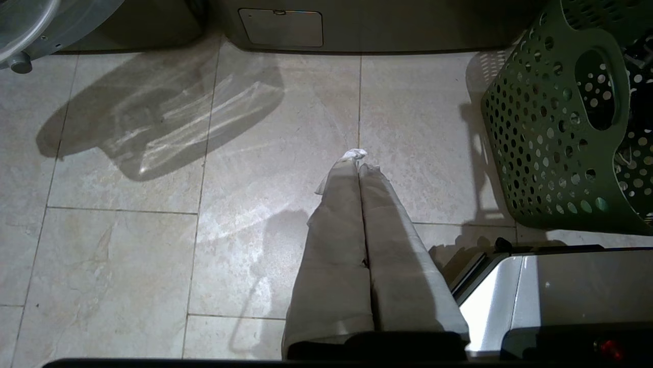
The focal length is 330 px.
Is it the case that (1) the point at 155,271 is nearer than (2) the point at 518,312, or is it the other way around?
(2) the point at 518,312

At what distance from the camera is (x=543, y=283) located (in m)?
0.43

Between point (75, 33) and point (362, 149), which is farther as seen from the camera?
point (362, 149)

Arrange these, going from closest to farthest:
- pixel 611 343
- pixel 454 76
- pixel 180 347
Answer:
pixel 611 343 → pixel 180 347 → pixel 454 76

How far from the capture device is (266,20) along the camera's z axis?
25.99 inches

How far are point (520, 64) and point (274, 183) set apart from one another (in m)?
0.51

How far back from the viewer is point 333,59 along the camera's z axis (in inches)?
30.36

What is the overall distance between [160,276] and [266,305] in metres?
0.23

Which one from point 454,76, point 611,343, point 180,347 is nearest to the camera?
point 611,343

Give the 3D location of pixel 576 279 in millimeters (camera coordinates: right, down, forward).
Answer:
(327, 123, 433)

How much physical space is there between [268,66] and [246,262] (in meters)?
0.44

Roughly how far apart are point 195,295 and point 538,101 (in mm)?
716

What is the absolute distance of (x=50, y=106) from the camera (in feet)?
2.48

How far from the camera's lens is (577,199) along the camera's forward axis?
0.46 meters

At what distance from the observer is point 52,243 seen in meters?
0.70

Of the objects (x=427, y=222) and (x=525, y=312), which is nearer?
(x=525, y=312)

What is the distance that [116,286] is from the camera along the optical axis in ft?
2.23

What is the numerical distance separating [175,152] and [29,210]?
0.34m

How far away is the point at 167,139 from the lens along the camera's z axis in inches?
29.04

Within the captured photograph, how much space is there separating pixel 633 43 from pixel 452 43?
30.9 centimetres

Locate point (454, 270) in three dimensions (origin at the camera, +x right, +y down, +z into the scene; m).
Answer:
(0.256, 0.169, 0.670)

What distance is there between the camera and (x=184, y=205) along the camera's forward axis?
71.0 centimetres

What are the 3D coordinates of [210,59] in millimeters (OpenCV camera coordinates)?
(-272, -296, 775)
